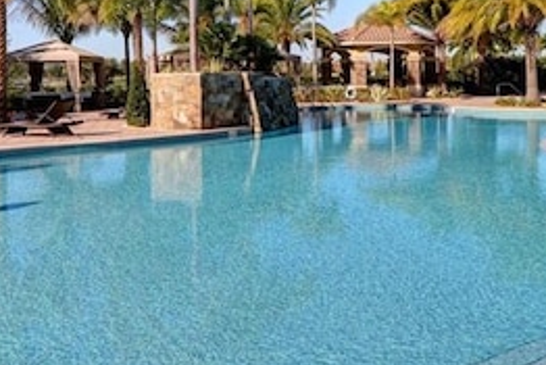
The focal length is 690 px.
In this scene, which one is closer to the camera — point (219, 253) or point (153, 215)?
point (219, 253)

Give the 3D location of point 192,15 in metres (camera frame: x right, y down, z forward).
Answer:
(-2.13, -4.41, 17.82)

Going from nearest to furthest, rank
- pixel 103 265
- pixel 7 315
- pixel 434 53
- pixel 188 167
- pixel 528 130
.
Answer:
pixel 7 315 < pixel 103 265 < pixel 188 167 < pixel 528 130 < pixel 434 53

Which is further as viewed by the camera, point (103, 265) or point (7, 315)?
point (103, 265)

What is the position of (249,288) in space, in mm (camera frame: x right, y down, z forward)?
(-203, 836, 5768)

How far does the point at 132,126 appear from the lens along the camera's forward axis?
18.5 m

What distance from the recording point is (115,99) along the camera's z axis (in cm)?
2844

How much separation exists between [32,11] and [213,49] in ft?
41.8

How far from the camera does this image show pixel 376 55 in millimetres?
37661

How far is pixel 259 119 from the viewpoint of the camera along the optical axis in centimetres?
1854

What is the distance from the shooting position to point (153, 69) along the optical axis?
92.2ft

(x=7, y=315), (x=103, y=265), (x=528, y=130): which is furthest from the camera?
(x=528, y=130)

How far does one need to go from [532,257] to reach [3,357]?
15.5ft

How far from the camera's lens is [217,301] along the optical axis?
5461mm

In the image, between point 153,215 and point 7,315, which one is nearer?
point 7,315

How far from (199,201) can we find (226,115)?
8.84 metres

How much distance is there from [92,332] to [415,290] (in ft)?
8.37

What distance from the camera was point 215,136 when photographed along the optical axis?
1707cm

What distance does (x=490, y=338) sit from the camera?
480 cm

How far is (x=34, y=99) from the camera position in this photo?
23234mm

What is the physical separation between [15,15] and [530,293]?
1215 inches

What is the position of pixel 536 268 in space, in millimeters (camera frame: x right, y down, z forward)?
(2316, 724, 6391)

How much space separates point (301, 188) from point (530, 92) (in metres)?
18.2
